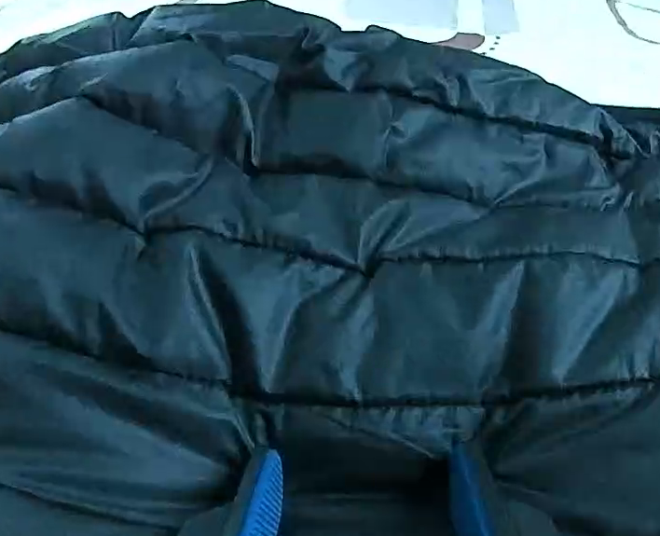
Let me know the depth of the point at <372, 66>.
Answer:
19.5 centimeters, roughly.
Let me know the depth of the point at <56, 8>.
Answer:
44.6 centimeters, roughly.
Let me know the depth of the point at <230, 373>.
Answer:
12.8 centimeters, roughly.
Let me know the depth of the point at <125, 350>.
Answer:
12.4 centimeters, roughly.
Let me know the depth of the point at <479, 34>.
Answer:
35.8 centimeters, roughly.
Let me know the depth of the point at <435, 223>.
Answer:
16.0 centimeters, roughly.
